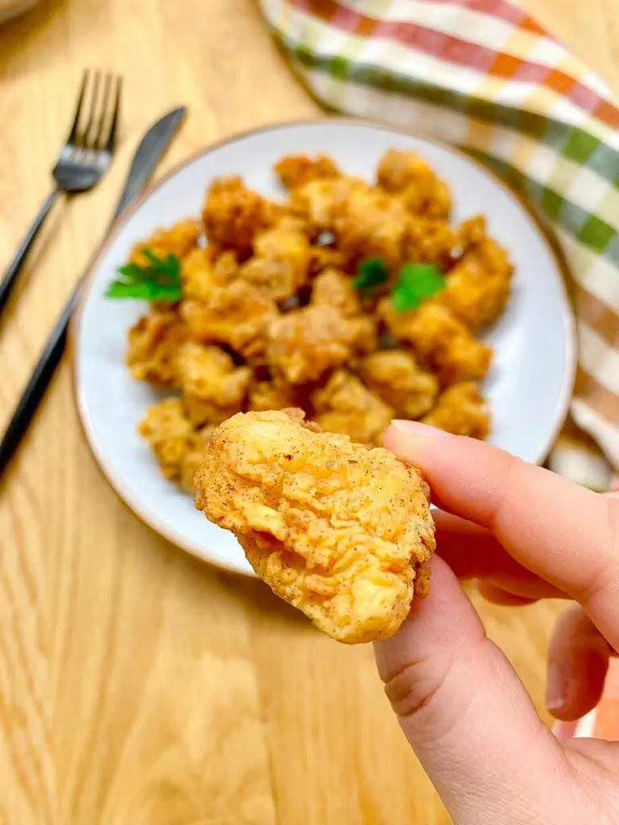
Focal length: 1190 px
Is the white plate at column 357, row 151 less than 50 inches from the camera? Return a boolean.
true
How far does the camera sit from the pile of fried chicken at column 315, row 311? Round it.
20 inches
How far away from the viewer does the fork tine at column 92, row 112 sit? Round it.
23 inches
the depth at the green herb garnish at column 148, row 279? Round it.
21 inches
